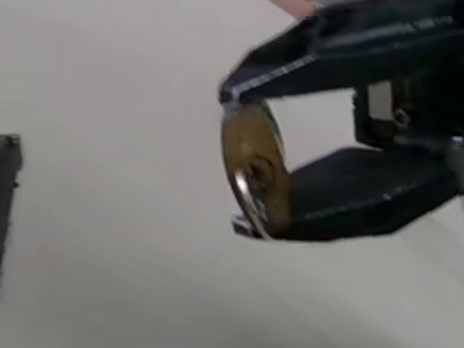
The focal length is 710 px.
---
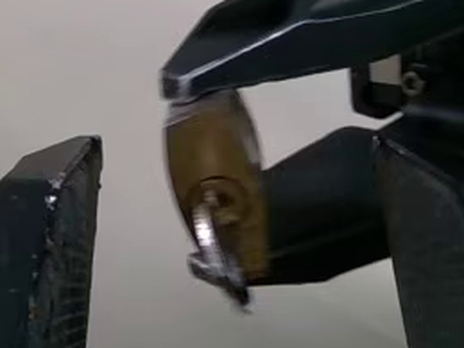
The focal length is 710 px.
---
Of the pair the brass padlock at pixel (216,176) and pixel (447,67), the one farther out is pixel (447,67).
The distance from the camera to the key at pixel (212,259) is 3.5 inches.
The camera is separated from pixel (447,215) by 3.2 inches.
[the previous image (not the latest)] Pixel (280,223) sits 5.5 inches from the camera.
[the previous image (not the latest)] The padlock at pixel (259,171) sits 5.3 inches from the camera.
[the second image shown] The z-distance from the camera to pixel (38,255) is 2.8 inches.
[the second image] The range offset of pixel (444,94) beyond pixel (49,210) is 2.4 inches.
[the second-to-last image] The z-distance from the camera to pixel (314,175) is 7.0 inches.
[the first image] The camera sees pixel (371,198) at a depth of 6.5 inches.
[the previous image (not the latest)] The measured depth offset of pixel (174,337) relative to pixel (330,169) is 4.2 inches.
